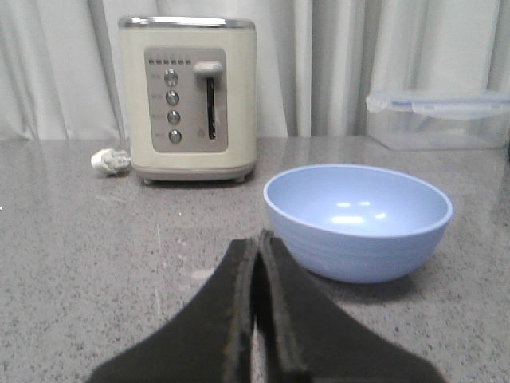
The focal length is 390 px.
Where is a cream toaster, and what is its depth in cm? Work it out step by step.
Position in the image: (188, 67)
Endpoints: (187, 17), (187, 179)
Size in the image = 179 - 17 = 162 px
Real size ≈ 17.1 cm
Distance from the camera = focal length · real size / size in the image = 390 · 17.1 / 162 = 41.2 cm
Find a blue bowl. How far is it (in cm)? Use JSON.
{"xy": [356, 223], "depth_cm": 34.5}
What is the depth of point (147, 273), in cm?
29.3
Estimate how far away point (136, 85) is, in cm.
41.4
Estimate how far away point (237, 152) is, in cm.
44.5
